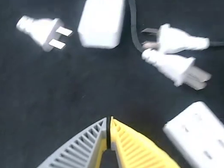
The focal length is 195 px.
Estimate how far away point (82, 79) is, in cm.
16.4
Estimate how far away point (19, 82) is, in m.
0.167
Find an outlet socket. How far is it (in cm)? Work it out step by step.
Pixel: (102, 17)
Opposite edges: (81, 16), (123, 20)
Size in pixels = √((123 - 81)² + (20 - 16)²) = 42 px
Real size ≈ 3.4 cm
Depth = focal length × real size / size in pixels = 195 × 3.4 / 42 = 15.8 cm
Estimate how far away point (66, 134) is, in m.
0.153
